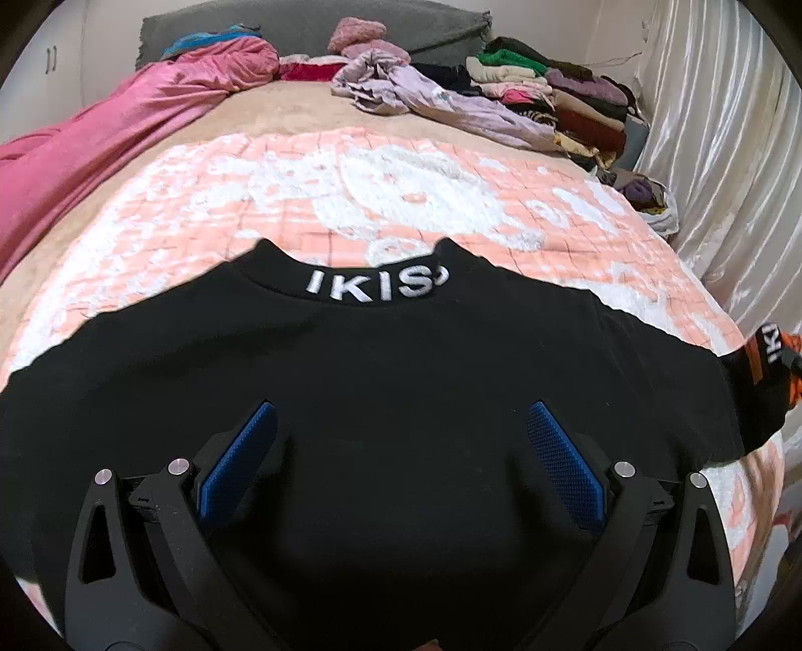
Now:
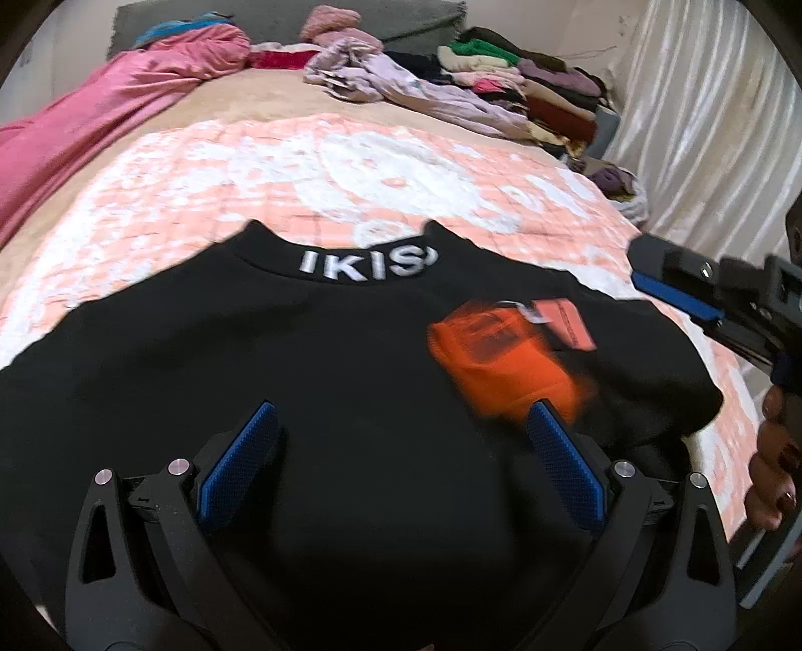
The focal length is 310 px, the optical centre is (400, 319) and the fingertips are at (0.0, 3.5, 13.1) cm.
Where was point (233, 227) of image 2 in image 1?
[246, 244]
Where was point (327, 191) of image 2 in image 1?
[344, 207]
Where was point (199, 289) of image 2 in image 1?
[206, 307]
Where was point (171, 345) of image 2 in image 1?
[177, 359]
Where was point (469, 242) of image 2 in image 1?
[484, 261]
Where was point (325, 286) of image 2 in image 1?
[329, 306]
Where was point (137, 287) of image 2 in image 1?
[150, 301]
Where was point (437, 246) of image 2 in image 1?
[449, 266]
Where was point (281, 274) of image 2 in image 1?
[287, 294]
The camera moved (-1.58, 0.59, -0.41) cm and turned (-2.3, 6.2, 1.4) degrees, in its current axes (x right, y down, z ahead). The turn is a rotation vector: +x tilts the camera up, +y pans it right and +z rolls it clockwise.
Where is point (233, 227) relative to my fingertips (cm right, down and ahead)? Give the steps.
Match in image 1: (246, 244)
Lens distortion: too large to triangulate
Depth by eye ≈ 20.0 cm
Right of the camera ≈ -12.5 cm
Down from the camera ≈ -6.9 cm
Offset = (right, down, depth) − fingertips = (-12.5, -6.9, 20.0) − (0.0, 3.5, 13.1) = (-12.5, -10.4, 6.9) cm
Between the fingers? no
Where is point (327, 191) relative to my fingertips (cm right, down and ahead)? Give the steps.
Match in image 1: (344, 207)
Lens distortion: too large to triangulate
Depth by eye ≈ 26.3 cm
Right of the camera ≈ -6.8 cm
Down from the camera ≈ -11.9 cm
Offset = (right, down, depth) − fingertips = (-6.8, -11.9, 26.3) − (0.0, 3.5, 13.1) = (-6.8, -15.4, 13.2) cm
Between the fingers? no
